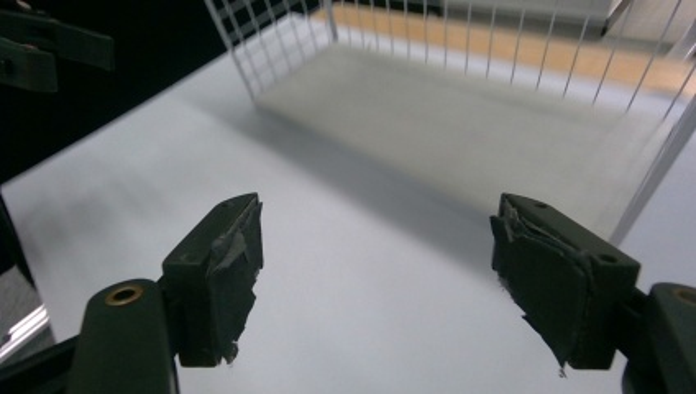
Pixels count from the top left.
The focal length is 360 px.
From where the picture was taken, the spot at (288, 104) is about 418 mm away.
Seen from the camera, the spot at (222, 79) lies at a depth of 514 mm.
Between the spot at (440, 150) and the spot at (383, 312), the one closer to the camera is the spot at (383, 312).
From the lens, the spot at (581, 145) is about 285 mm away.
